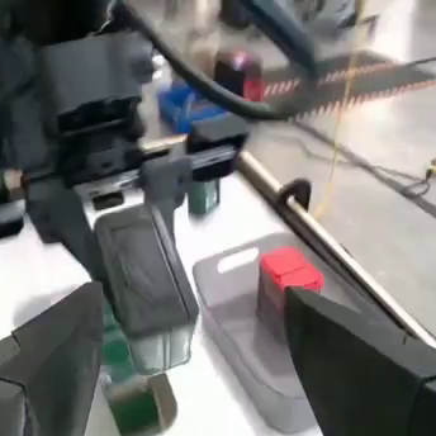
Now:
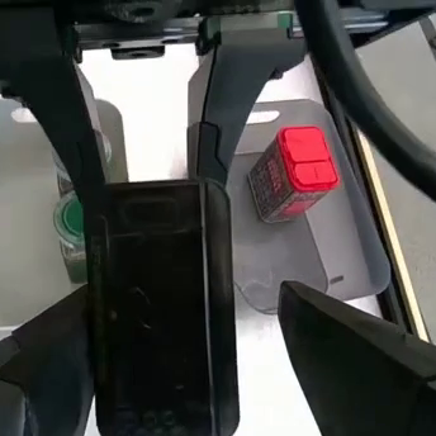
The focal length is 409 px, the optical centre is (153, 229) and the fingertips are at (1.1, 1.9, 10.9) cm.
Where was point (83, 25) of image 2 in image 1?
[78, 185]
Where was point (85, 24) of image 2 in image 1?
[79, 184]
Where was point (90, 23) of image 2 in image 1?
[82, 183]
